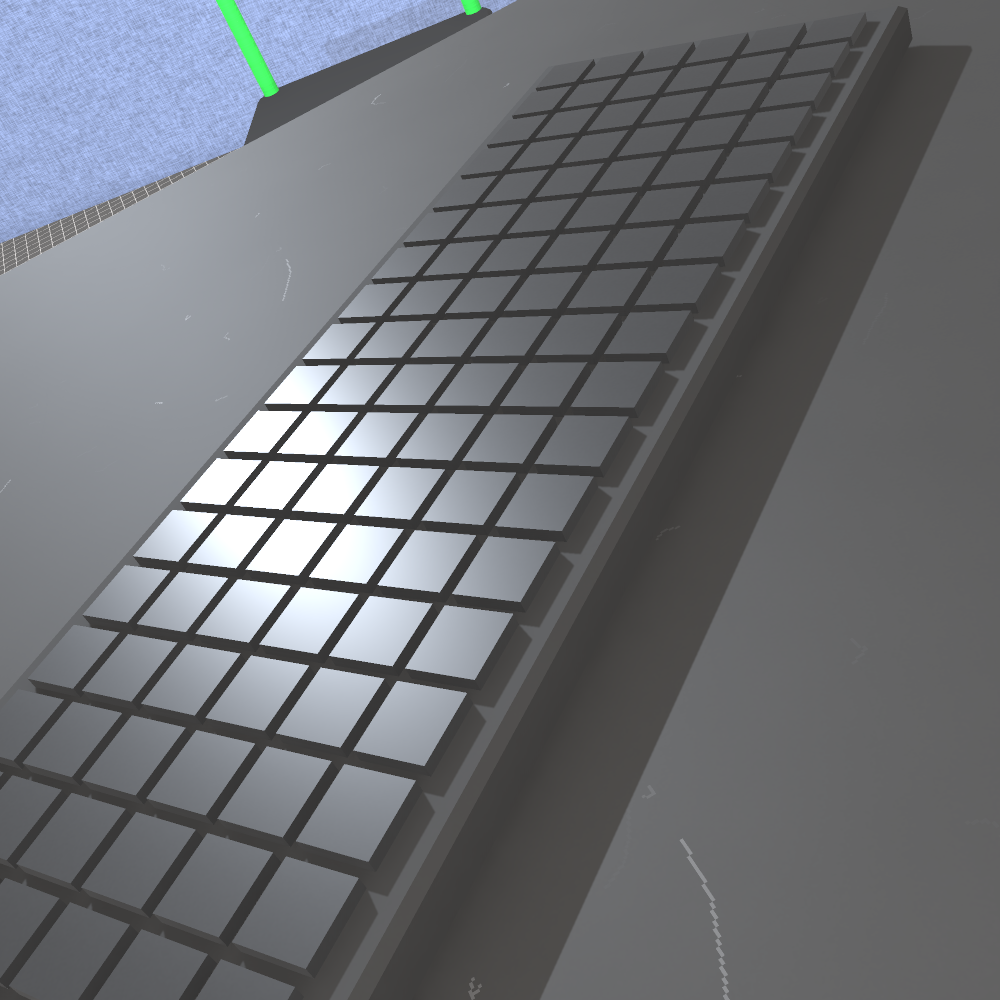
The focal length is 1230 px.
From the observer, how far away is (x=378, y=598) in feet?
0.809

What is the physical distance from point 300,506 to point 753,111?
0.589ft

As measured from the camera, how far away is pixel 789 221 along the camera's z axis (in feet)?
1.005

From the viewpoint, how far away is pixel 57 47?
10.826 ft

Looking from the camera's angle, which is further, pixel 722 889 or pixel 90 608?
pixel 90 608

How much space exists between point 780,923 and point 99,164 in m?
3.675

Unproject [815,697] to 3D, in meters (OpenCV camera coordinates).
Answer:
(0.054, 0.034, 0.211)

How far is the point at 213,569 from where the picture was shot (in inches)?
10.97

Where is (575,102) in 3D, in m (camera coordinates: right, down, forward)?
(0.025, -0.131, 0.402)

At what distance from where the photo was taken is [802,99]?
0.344 m

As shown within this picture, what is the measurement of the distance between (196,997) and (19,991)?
3.4cm

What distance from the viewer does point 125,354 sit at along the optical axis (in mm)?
427

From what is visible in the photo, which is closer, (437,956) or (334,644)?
(437,956)

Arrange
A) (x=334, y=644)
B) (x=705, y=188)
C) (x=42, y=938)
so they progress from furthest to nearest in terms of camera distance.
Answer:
(x=705, y=188) > (x=334, y=644) > (x=42, y=938)

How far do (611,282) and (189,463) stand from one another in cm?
13.3

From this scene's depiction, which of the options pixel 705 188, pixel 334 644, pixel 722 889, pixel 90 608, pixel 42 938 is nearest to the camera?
pixel 722 889

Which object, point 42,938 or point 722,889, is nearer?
point 722,889

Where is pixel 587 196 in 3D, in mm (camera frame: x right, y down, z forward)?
(25, -87, 353)

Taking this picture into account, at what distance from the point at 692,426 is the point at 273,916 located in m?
0.133

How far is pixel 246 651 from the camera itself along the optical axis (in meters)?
0.255

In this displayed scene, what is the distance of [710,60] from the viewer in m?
0.388

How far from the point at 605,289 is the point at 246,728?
5.56 inches

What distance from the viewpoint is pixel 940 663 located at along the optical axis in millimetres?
206
